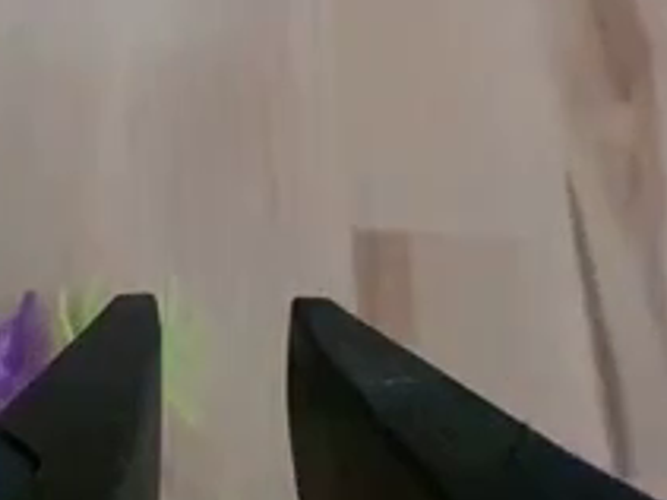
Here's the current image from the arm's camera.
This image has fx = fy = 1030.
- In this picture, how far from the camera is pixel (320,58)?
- ~213 millimetres
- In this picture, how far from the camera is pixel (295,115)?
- ~207 millimetres
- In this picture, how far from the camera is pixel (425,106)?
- ~214 millimetres
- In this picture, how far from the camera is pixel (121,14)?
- ~208 millimetres
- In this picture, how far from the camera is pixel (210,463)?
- ~177 millimetres
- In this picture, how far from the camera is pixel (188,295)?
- ~187 millimetres
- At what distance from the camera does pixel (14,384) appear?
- ~173 millimetres
